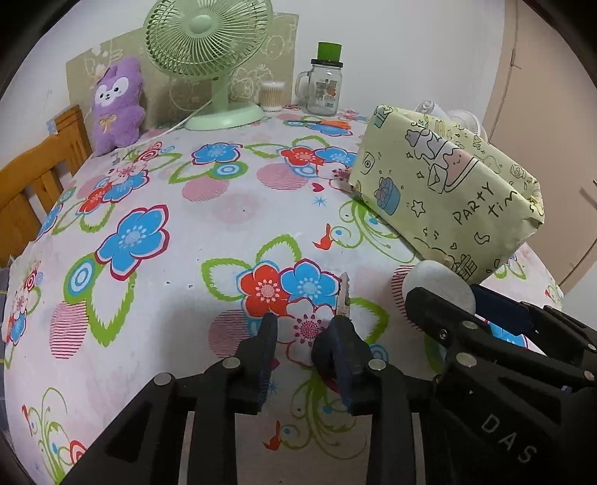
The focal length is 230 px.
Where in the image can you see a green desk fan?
(209, 56)

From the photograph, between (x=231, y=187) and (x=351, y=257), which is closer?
(x=351, y=257)

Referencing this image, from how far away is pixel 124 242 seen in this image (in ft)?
0.55

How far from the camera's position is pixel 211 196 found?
0.703 ft

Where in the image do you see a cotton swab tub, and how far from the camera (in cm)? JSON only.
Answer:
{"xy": [271, 97], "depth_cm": 42.7}

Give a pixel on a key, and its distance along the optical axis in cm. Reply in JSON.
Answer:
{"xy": [343, 294], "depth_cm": 15.2}

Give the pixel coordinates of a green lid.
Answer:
[330,52]

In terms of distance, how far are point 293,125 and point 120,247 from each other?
14.07 inches

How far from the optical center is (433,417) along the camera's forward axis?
5.0 centimetres

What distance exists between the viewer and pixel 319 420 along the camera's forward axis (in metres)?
0.10

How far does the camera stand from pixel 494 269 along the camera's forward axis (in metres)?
0.12

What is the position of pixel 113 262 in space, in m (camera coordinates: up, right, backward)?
(-0.001, -0.163, -0.151)

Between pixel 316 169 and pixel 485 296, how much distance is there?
0.23 metres

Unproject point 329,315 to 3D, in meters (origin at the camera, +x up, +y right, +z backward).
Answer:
(-0.034, 0.018, -0.142)

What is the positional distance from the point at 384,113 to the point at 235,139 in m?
0.25

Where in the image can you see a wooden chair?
(41, 175)

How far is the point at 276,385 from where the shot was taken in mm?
111

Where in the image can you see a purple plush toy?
(118,106)

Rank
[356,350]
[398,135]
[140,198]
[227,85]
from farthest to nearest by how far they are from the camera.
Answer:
[227,85]
[140,198]
[398,135]
[356,350]

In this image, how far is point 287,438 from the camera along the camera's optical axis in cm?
9.2

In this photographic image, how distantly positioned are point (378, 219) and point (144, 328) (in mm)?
216

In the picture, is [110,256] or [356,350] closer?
[356,350]

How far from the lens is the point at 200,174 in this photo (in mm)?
244
